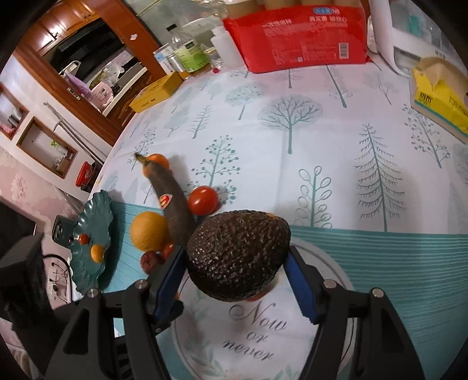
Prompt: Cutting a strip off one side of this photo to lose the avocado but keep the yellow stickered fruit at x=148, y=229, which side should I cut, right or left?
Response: Right

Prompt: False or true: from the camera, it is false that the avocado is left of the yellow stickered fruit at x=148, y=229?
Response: True

